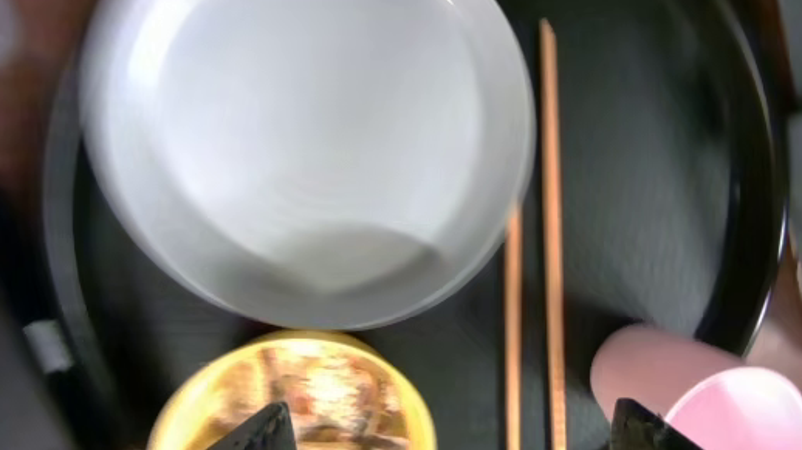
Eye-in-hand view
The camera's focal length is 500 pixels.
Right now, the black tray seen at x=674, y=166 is 234 millimeters from the gripper tips.
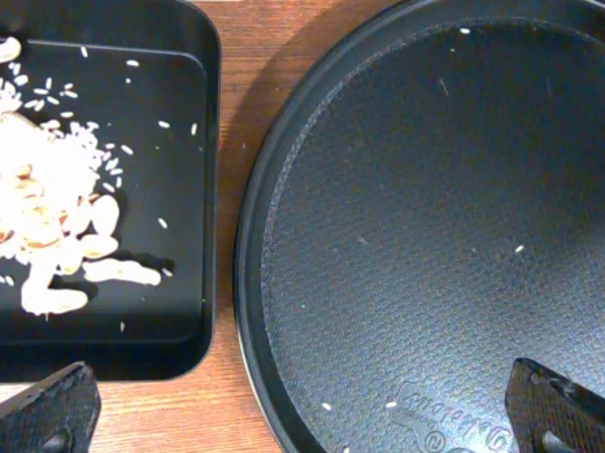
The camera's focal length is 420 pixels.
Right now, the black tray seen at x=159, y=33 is 213 millimeters from the gripper tips.
